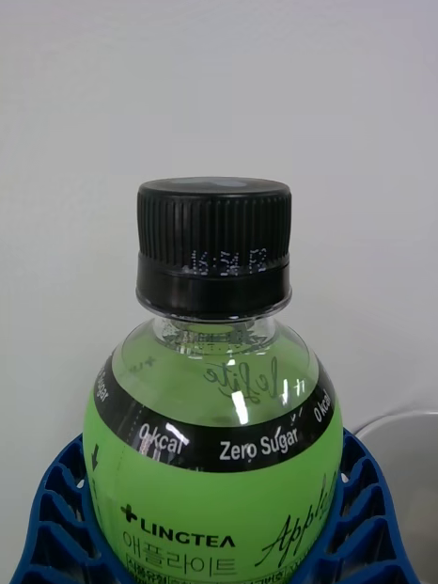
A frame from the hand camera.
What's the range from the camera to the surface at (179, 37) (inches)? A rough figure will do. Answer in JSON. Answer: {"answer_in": 7}
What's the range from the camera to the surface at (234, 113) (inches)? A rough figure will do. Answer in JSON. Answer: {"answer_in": 8}
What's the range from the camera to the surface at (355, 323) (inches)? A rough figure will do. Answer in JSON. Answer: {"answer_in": 11}
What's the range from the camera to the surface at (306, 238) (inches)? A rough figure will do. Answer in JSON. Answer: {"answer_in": 10}
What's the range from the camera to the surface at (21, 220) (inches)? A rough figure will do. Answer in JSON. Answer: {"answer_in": 7}
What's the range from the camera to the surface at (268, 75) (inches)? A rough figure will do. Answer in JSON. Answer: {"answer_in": 8}
